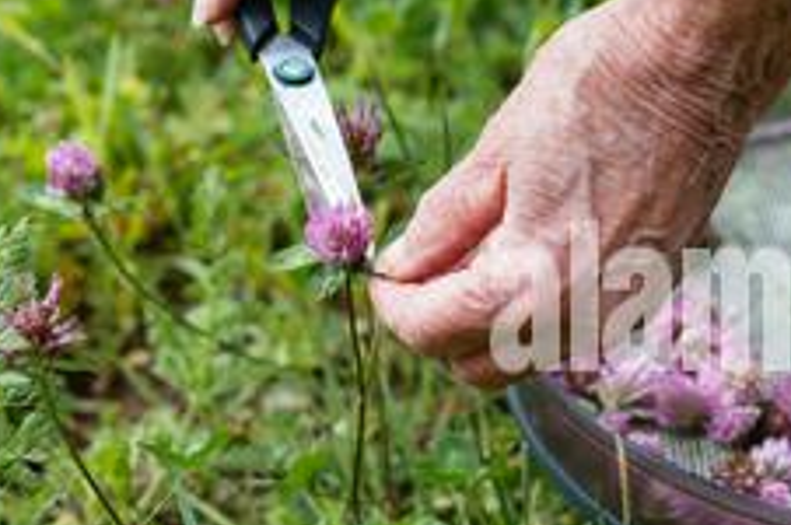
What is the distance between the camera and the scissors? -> 1011 millimetres.
